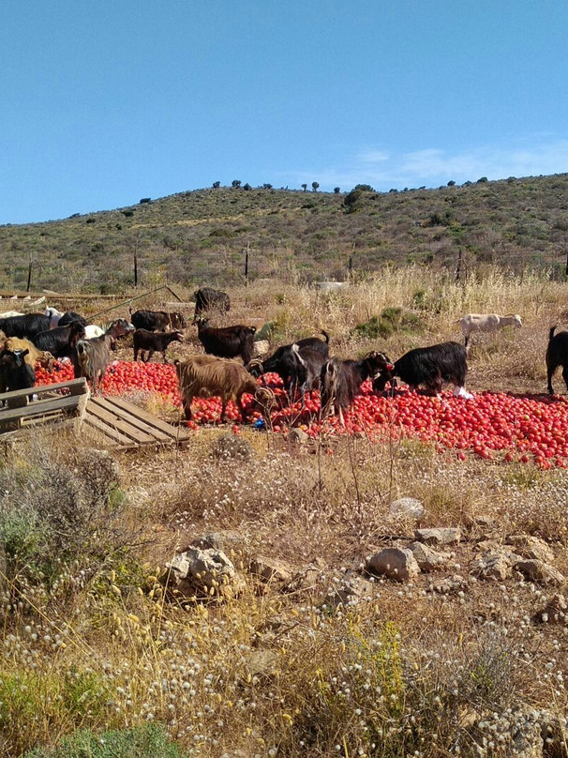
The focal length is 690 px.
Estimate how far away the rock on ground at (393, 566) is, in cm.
461.3
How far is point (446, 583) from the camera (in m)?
4.45
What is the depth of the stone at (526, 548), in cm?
519.5
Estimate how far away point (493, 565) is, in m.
4.66
